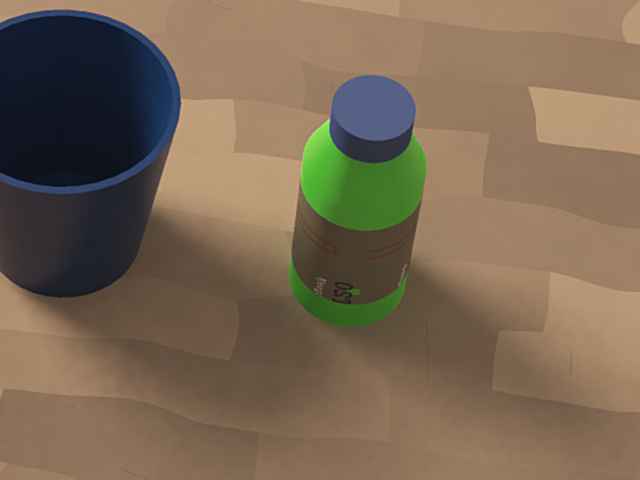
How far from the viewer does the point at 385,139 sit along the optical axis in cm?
82.2

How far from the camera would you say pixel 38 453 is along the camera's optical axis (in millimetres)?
858

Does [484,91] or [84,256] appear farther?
[484,91]

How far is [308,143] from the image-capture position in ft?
2.813

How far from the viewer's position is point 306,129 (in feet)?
3.141

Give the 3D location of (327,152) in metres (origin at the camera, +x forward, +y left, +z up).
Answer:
(0.840, -0.003, 0.031)

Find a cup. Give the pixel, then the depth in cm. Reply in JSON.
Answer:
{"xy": [79, 133], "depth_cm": 91.4}

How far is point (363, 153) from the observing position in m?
0.828

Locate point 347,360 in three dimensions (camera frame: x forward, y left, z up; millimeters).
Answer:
(893, -10, -46)

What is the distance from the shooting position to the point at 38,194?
0.826 meters

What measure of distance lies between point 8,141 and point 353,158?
0.495ft

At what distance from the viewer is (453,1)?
100.5 cm

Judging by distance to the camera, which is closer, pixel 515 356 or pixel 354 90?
pixel 354 90

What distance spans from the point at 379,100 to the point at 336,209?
43mm

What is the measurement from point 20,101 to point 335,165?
0.136 meters

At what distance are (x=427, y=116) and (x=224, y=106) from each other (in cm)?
8.4

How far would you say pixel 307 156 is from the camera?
33.55 inches

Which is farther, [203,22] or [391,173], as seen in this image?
[203,22]
